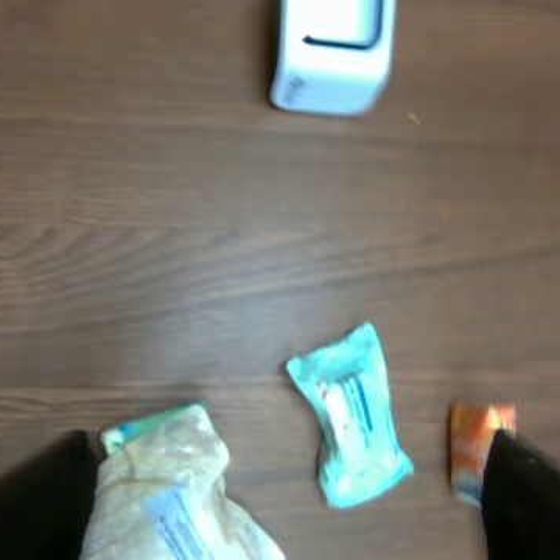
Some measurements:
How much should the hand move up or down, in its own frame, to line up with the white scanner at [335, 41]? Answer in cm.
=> Shift 6.8 centimeters up.
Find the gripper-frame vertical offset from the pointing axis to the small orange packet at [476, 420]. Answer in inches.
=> It's 8.0 inches down in the gripper's frame.
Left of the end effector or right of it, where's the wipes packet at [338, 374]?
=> Right for the wipes packet at [338, 374].
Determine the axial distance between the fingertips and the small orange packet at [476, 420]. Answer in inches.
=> Close to 9.5 inches.
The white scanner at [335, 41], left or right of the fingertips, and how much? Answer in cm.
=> I'd say 5.4 centimeters to the right.
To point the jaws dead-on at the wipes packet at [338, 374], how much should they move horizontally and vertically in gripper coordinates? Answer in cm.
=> The gripper should go 5.5 centimeters to the right and 16.3 centimeters down.
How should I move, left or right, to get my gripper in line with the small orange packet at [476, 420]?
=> Right.
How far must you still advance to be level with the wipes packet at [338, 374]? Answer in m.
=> About 0.248 meters.
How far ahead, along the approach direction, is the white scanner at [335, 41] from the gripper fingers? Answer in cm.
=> About 36.6 centimeters along the axis.
